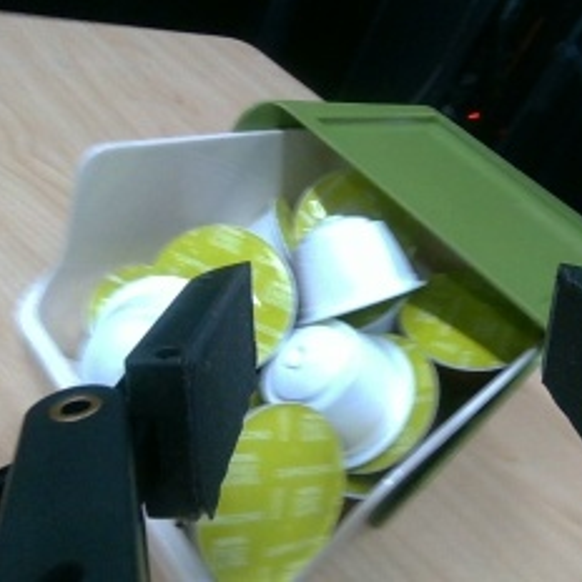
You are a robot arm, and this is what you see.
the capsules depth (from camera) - 7.6 in
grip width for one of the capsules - 1.5 in
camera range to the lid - 9.0 in
